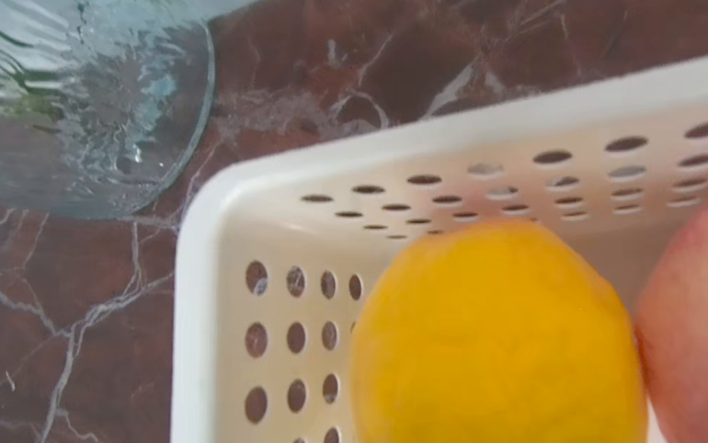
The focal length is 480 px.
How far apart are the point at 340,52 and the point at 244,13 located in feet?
0.212

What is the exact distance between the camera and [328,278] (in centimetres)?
15.7

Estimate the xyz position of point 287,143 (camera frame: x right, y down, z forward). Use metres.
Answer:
(-0.028, -0.033, 0.227)

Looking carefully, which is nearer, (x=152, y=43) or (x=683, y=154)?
(x=683, y=154)

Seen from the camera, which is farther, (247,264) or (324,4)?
(324,4)

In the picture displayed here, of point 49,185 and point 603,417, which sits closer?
point 603,417

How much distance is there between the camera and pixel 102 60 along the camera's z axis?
8.20 inches

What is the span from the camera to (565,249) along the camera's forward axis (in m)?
0.104

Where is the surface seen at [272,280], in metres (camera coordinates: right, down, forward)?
(-0.021, 0.015, 0.136)

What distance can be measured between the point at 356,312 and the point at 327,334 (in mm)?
14

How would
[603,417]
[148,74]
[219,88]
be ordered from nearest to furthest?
[603,417]
[148,74]
[219,88]

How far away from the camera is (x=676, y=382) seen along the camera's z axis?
89 millimetres

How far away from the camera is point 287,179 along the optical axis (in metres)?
0.118

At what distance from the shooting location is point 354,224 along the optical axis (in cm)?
14.6

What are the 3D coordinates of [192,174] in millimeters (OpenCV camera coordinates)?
(-75, -21, 254)

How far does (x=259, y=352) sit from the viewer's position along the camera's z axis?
13.2cm

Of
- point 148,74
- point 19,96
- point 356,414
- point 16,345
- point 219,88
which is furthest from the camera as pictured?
point 16,345

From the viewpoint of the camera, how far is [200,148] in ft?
0.833

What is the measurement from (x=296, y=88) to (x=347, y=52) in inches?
1.14

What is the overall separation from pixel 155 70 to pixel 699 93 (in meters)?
0.211

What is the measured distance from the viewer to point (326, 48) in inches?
8.85

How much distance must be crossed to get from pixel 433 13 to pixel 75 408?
0.815 feet
